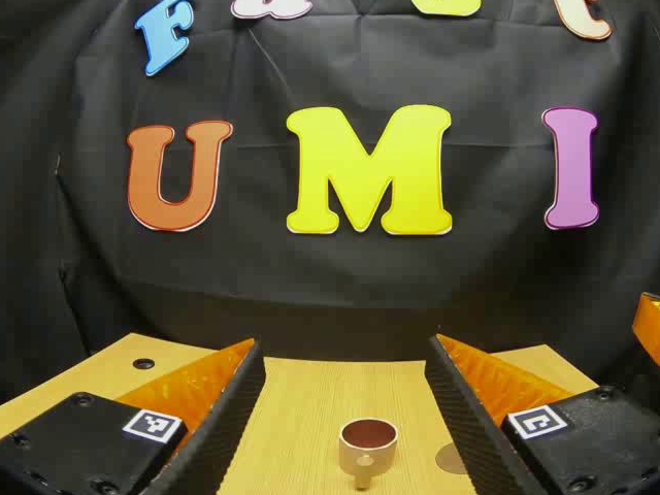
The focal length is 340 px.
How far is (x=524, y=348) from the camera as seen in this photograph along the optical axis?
65.7 centimetres

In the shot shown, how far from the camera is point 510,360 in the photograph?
2.005 ft

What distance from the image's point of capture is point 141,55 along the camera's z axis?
0.637 meters

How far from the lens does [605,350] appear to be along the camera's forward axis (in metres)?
0.585

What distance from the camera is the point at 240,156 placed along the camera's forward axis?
65.5 centimetres

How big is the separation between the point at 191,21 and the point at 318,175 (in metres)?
0.609

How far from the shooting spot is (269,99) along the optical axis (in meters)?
0.635

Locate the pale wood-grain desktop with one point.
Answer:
(301,469)

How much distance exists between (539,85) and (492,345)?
698 millimetres

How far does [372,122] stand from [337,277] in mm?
370

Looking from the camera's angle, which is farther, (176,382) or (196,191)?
(196,191)

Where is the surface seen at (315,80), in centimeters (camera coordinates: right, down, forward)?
(-3.7, -40.2, 62.3)

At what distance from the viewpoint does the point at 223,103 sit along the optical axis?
64.5 centimetres

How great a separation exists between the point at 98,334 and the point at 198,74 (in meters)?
0.806

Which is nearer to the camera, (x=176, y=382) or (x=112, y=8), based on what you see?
(x=176, y=382)

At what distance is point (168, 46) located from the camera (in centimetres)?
62.8

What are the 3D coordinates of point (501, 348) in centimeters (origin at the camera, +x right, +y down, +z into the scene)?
(39.1, 27.9, 66.4)
